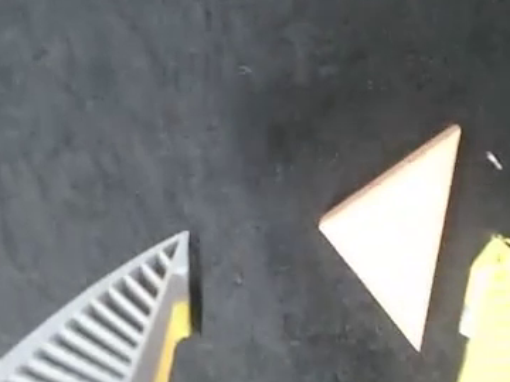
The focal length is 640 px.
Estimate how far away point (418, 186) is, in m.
0.135
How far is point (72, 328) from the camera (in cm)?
9.9
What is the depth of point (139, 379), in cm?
9.4
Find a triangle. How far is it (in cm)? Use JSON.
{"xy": [398, 232], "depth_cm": 13.8}
